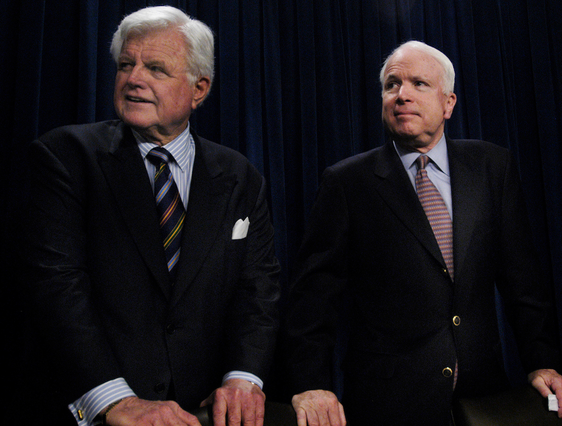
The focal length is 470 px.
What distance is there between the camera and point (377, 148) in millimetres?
1696

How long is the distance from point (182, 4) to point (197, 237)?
1.14 m

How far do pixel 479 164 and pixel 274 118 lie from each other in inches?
33.0

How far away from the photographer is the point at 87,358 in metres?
1.05

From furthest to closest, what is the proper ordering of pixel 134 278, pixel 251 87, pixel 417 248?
pixel 251 87, pixel 417 248, pixel 134 278

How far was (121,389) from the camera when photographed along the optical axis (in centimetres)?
105

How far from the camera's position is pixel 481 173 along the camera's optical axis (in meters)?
1.58

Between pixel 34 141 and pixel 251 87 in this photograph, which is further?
pixel 251 87

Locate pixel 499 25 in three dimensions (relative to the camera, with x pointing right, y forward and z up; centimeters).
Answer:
(109, 234, 93)

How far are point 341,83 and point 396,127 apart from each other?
0.56 meters

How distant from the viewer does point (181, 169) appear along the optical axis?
1360 mm

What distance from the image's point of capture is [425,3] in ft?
7.50

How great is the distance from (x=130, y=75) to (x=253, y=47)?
0.79 metres

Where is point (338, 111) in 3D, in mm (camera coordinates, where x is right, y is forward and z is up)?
(255, 2072, 451)

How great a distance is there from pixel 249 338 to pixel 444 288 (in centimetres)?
61

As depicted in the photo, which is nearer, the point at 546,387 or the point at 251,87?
the point at 546,387

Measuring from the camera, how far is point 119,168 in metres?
1.24

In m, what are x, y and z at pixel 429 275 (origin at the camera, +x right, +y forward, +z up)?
(0.45, 1.43, -0.19)

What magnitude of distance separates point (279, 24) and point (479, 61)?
3.35ft

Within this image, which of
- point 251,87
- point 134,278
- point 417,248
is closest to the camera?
point 134,278

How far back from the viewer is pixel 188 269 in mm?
1209

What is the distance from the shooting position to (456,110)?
88.0 inches

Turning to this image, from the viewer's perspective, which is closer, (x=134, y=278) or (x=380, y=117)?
(x=134, y=278)
